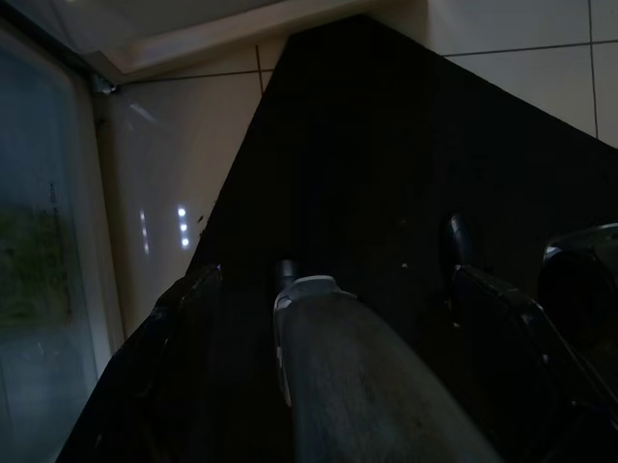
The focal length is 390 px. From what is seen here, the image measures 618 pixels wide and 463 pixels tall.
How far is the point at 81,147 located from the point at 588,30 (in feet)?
2.717

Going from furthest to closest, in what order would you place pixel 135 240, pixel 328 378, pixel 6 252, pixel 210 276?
pixel 135 240 > pixel 6 252 > pixel 328 378 > pixel 210 276

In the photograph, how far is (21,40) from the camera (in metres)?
0.387

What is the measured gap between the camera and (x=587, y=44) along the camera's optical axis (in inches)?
25.88

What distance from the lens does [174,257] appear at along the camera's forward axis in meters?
0.586

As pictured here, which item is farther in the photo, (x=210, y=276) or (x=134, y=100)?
(x=134, y=100)

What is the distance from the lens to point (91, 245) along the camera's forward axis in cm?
53.0

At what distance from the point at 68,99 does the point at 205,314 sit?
53.3cm

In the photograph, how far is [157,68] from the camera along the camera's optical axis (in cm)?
56.3

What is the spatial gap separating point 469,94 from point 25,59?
2.008 feet

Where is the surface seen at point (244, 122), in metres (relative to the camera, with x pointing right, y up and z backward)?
(-0.103, 0.174, -0.617)

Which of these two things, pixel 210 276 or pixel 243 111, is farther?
pixel 243 111

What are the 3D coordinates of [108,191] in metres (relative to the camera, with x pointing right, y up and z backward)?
(-0.295, 0.058, -0.565)

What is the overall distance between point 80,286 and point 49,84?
25.7 cm

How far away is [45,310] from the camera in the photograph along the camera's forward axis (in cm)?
45.3

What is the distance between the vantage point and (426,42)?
63.3 centimetres

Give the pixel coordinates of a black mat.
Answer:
(386, 144)

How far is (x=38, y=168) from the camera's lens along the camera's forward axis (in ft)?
1.471
